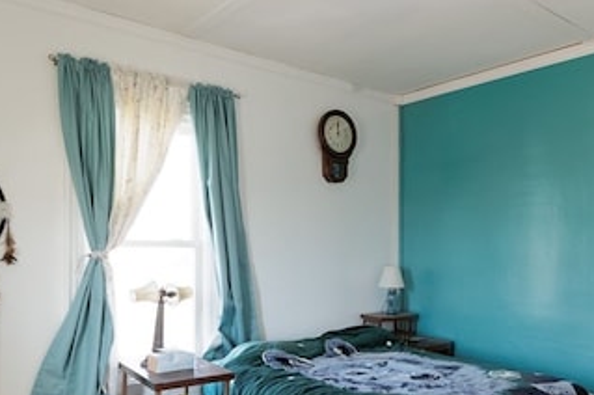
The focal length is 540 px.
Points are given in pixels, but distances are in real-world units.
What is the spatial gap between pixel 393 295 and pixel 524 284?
1286 millimetres

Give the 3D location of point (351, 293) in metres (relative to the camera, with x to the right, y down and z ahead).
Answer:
(0.50, 0.87, 4.77)

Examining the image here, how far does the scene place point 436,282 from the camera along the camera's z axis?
4702 mm

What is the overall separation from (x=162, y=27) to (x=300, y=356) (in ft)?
7.92

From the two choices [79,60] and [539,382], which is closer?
[539,382]

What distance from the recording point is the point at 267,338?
4219 millimetres

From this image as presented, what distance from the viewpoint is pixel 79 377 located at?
331 cm

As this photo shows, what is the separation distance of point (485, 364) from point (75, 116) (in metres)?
3.19

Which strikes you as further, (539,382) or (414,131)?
(414,131)

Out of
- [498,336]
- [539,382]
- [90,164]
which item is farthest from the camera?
[498,336]

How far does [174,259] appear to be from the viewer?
12.8 feet

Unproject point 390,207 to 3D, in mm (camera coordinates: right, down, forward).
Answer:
(912, 112, 5153)

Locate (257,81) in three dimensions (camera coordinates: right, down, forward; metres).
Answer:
(-0.28, -0.89, 4.38)

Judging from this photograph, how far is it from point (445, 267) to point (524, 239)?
792 mm

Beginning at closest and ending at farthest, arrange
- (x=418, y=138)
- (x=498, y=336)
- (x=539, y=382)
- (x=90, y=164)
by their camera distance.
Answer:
(x=539, y=382), (x=90, y=164), (x=498, y=336), (x=418, y=138)

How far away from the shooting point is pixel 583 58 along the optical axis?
3.77m

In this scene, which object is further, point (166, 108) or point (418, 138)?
point (418, 138)

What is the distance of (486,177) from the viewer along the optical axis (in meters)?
4.35

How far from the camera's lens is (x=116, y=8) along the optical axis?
360 centimetres

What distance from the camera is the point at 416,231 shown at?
16.3 feet

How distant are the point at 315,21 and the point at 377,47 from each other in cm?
61

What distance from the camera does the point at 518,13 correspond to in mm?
3398

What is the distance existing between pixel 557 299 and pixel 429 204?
1457 mm
